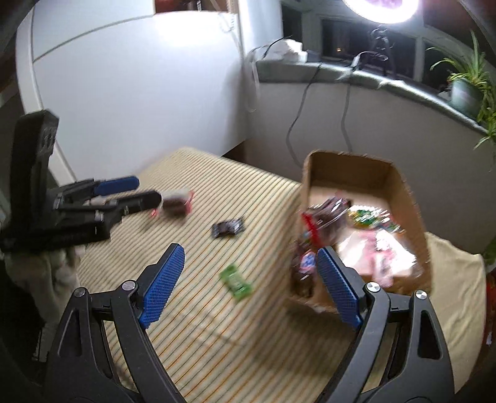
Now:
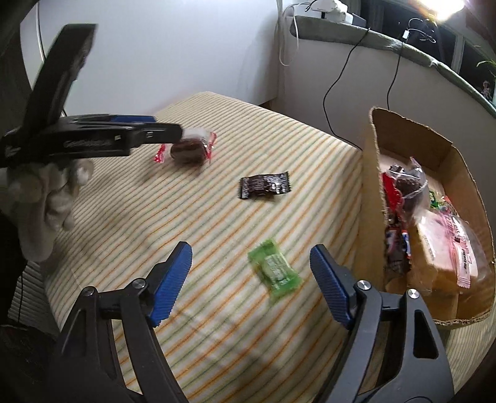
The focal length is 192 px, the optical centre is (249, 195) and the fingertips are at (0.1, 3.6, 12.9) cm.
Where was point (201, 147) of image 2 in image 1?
[182, 204]
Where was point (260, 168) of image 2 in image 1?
[225, 215]
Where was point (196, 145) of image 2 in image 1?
[179, 202]
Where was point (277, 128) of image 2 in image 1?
[239, 180]
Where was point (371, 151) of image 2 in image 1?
[302, 194]
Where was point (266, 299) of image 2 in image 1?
[232, 300]
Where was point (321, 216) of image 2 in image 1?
[268, 244]
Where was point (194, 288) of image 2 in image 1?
[181, 302]
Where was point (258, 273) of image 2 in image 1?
[225, 285]
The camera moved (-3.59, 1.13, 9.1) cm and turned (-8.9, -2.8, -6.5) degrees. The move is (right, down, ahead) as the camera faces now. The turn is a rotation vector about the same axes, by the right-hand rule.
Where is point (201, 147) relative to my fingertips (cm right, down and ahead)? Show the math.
In image 1: (182, 204)
Lens distortion: too large to triangulate
Depth ≈ 21.2 cm
Right of the camera ≈ -5.5 cm
Down from the camera ≈ -5.6 cm
Offset = (right, down, depth) - fingertips = (-5.5, -5.6, 21.2) - (0.1, 3.6, 12.9) = (-5.6, -9.2, 8.3) cm
Between the fingers? no
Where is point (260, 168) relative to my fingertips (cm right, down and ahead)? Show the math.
In image 1: (225, 215)
Lens distortion: small
Corrected for the turn = (225, 215) rotated by (8.9, 2.8, 6.5) degrees = (234, 183)
Parallax in x = 234 - 260 = -26 px
Pixels from centre = 234 - 249 = -15 px
Depth = (focal length × move right - pixels from centre × move ahead) / parallax = (192 × (-3.59) - (-15) × 9.1) / (-26) = (-689.28 - (-136.5)) / (-26) = -552.78 / (-26) = 21.3 cm
Right of the camera = (x - centre x) × depth / focal length = (260 - 249) × 21.3 / 192 = 1.2 cm
Down from the camera = (y - centre y) × depth / focal length = (168 - 195) × 21.3 / 192 = -3.0 cm
Offset = (right, down, depth) - fingertips = (1.2, -3.0, 21.3) - (0.1, 3.6, 12.9) = (1.1, -6.6, 8.4) cm
Between the fingers? no
